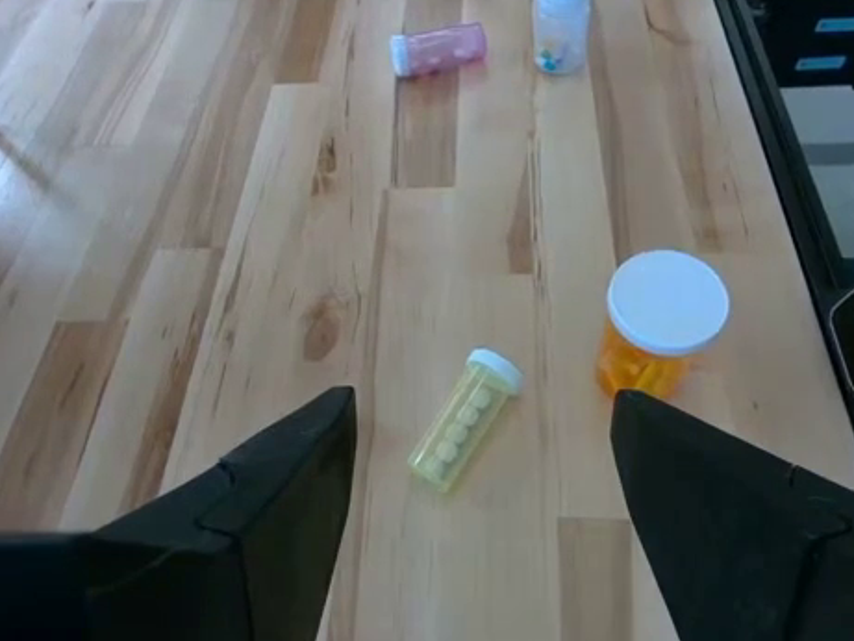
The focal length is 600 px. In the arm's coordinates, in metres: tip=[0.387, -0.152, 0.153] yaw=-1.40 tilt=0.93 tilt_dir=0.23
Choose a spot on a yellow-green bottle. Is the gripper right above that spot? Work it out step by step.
Yellow-green bottle: at (465, 417)
Where the gripper would land: (500, 578)
Gap right in the picture: about -0.012 m
Gap up in the picture: about 0.071 m
Picture right, in the arm's axes = (cos(yaw), sin(yaw)) = (cos(-1.40), sin(-1.40)) = (0.170, -0.985)
Picture up, in the arm's axes = (-sin(yaw), cos(yaw)) = (0.985, 0.170)
Move = gap right * picture right + gap up * picture up = -0.012 * (0.170, -0.985) + 0.071 * (0.985, 0.170) = (0.068, 0.024) m
Goal = tip + move = (0.387, -0.152) + (0.068, 0.024) = (0.455, -0.128) m
Length of the move = sqrt(0.068^2 + 0.024^2) = 0.072 m
Lined up (within 0.02 m)? 0.072 >= 0.02, so no
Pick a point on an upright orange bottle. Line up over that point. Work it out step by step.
Upright orange bottle: at (660, 328)
Where the gripper would land: (500, 578)
Gap right in the picture: about 0.065 m
Gap up in the picture: about 0.076 m
Picture right, in the arm's axes = (cos(yaw), sin(yaw)) = (cos(-1.40), sin(-1.40)) = (0.170, -0.985)
Picture up, in the arm's axes = (-sin(yaw), cos(yaw)) = (0.985, 0.170)
Move = gap right * picture right + gap up * picture up = 0.065 * (0.170, -0.985) + 0.076 * (0.985, 0.170) = (0.086, -0.051) m
Goal = tip + move = (0.387, -0.152) + (0.086, -0.051) = (0.473, -0.203) m
Length of the move = sqrt(0.086^2 + (-0.051)^2) = 0.100 m
Lined up before the move (within 0.02 m)? 0.100 >= 0.02, so no
